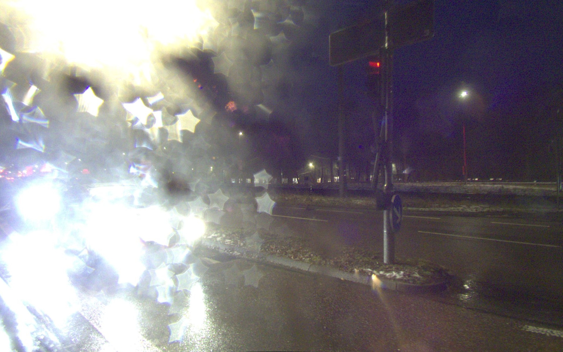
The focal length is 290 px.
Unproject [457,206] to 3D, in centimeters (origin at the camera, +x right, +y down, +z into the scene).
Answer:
(772, 131, 1252)

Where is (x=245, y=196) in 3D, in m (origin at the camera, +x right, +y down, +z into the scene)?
(-2.33, 1.52, 21.53)

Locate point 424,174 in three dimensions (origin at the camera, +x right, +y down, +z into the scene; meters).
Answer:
(24.97, -0.07, 49.68)

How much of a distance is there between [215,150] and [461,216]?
225 ft

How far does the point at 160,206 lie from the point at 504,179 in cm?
5000

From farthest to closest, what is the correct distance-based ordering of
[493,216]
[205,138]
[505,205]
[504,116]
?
[205,138], [504,116], [505,205], [493,216]

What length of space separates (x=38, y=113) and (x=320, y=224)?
30.0 metres

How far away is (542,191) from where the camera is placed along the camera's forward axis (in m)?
20.8

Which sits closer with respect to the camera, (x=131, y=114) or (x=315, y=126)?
(x=131, y=114)

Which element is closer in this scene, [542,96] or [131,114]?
[131,114]

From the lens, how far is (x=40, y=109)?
2697 centimetres

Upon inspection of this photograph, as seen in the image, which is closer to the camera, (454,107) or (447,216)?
(447,216)

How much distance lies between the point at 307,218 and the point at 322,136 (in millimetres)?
55262

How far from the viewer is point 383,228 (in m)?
9.02

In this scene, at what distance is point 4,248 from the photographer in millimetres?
6570

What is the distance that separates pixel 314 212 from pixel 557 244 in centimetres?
844

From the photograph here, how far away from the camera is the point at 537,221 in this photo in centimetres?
965

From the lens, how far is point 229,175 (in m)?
71.9

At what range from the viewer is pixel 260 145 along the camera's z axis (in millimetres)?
67197

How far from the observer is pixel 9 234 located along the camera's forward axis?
8.50m

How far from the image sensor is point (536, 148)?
43441 millimetres

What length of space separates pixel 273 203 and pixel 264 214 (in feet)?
14.4

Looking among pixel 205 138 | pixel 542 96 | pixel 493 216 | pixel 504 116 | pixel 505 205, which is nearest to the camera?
pixel 493 216
